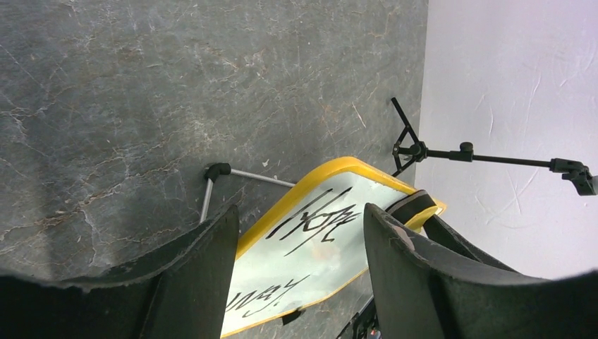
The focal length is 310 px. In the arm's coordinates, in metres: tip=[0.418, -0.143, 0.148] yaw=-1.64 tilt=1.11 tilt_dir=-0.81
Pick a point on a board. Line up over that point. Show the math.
Board: pixel (302, 258)
Spot straight below the gripper: (299, 208)
Offset right in the image: about 0.035 m
Offset up in the image: about -0.046 m
Image right, in the arm's axes = (cos(yaw), sin(yaw)) = (cos(-1.64), sin(-1.64)) = (-0.069, -0.998)
Image up, in the arm's axes = (-sin(yaw), cos(yaw)) = (0.998, -0.069)
Move = offset right * image right + offset up * image up = 0.035 * (-0.069, -0.998) + (-0.046) * (0.998, -0.069) = (-0.048, -0.032) m
Goal = tip + move = (0.418, -0.143) + (-0.048, -0.032) = (0.370, -0.175) m
Length of the move = sqrt((-0.048)^2 + (-0.032)^2) = 0.058 m
Lined up to begin with (within 0.02 m)? 0.058 >= 0.02, so no
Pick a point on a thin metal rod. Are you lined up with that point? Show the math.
Thin metal rod: pixel (235, 172)
Spot straight below the gripper: (299, 208)
Offset right in the image: about 0.080 m (as if seen from straight overhead; perspective puts the point's pixel left of the landing spot)
Offset up in the image: about -0.006 m (as if seen from straight overhead; perspective puts the point's pixel above the landing spot)
Image right, in the arm's axes = (cos(yaw), sin(yaw)) = (cos(-1.64), sin(-1.64)) = (-0.069, -0.998)
Image up, in the arm's axes = (-sin(yaw), cos(yaw)) = (0.998, -0.069)
Move = offset right * image right + offset up * image up = 0.080 * (-0.069, -0.998) + (-0.006) * (0.998, -0.069) = (-0.012, -0.079) m
Goal = tip + move = (0.418, -0.143) + (-0.012, -0.079) = (0.406, -0.222) m
Length of the move = sqrt((-0.012)^2 + (-0.079)^2) = 0.080 m
Lined up (within 0.02 m)? 0.080 >= 0.02, so no
